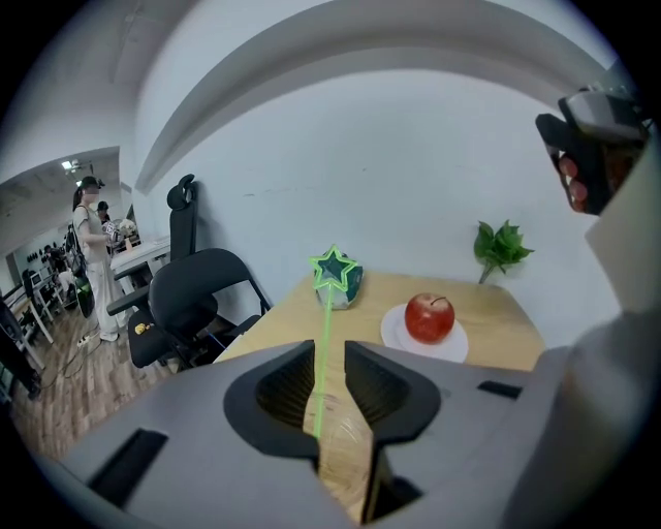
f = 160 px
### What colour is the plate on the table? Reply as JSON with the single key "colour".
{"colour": "white"}

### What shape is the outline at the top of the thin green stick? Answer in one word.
Star

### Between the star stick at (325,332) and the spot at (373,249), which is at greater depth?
The spot at (373,249).

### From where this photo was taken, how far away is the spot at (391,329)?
26.0 centimeters.

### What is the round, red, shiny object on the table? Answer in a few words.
A red apple

